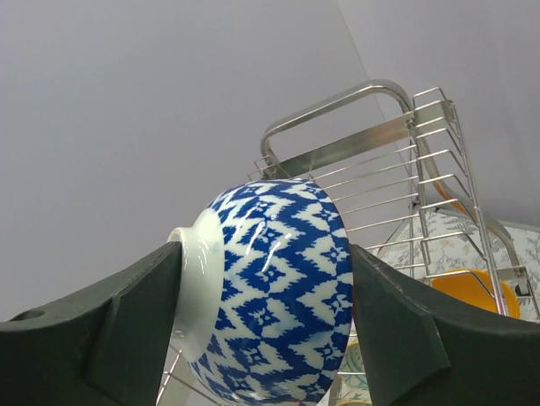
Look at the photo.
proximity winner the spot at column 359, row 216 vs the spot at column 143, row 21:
spot at column 143, row 21
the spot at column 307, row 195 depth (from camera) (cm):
14
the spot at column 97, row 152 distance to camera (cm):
44
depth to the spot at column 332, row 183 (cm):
68
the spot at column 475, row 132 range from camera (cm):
60
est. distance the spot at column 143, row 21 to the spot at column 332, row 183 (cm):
42
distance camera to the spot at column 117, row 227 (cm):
46
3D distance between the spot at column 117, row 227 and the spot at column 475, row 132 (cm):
60
